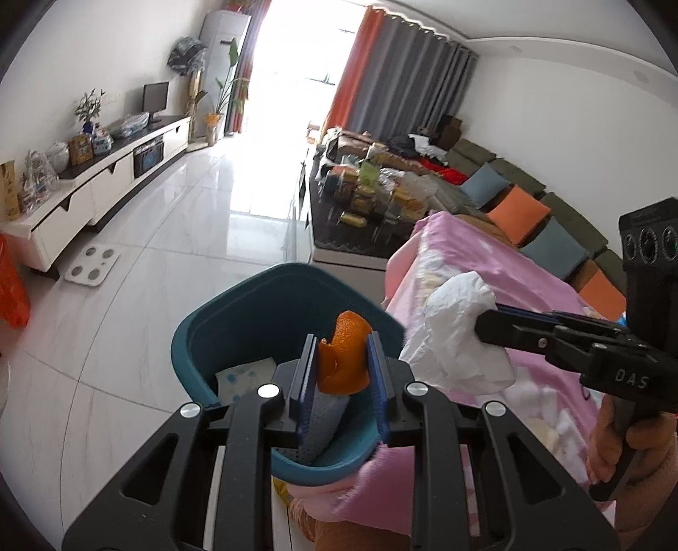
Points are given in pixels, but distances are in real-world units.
How far is pixel [267, 115] away from pixel [133, 372]? Round it.
Answer: Approx. 12 feet
What is the distance between the camera and pixel [245, 97]? Round it.
Answer: Approx. 9 feet
How far does the camera sit from pixel [369, 140]? Round it.
Answer: Approx. 8 feet
Which is farther out, pixel [173, 120] or pixel [394, 53]?
Answer: Pixel [394, 53]
